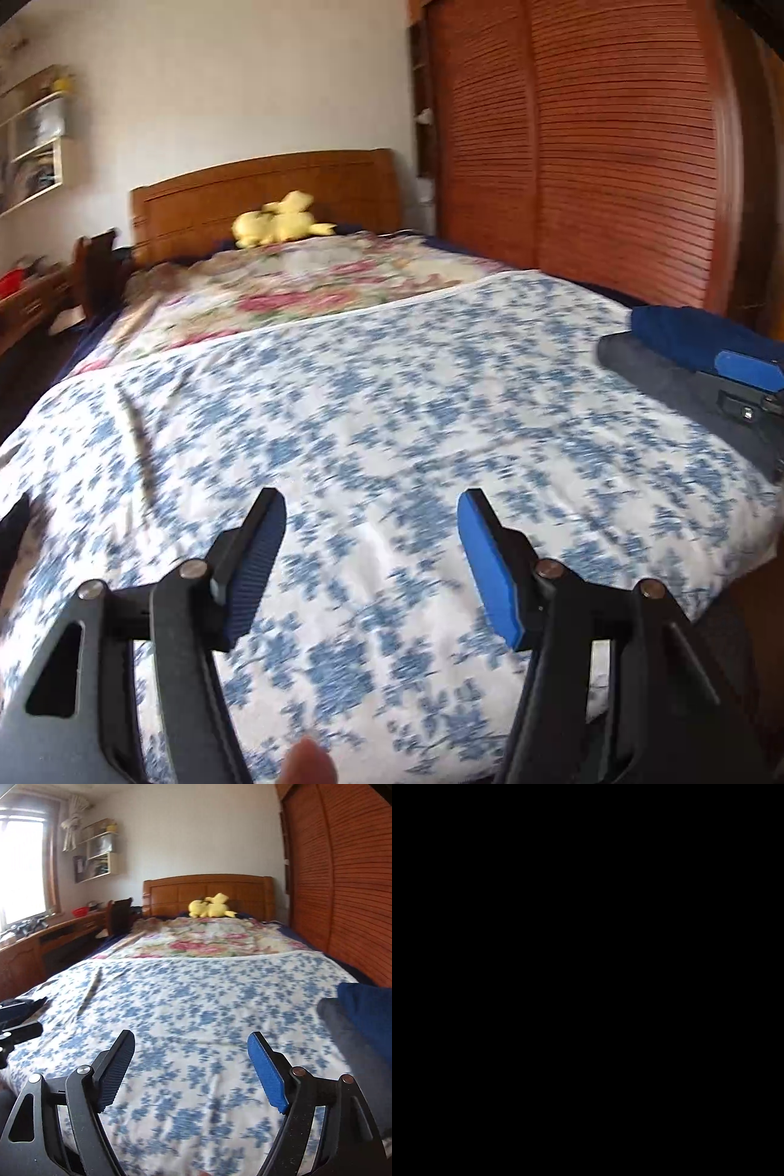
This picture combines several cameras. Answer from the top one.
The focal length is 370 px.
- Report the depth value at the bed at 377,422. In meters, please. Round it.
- 0.52 m
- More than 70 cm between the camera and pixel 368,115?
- yes
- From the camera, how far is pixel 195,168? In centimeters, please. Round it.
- 153 cm
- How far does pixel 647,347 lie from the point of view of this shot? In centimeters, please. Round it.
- 50 cm
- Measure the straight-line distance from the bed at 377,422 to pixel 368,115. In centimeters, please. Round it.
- 205 cm
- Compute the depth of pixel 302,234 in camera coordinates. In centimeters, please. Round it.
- 164 cm
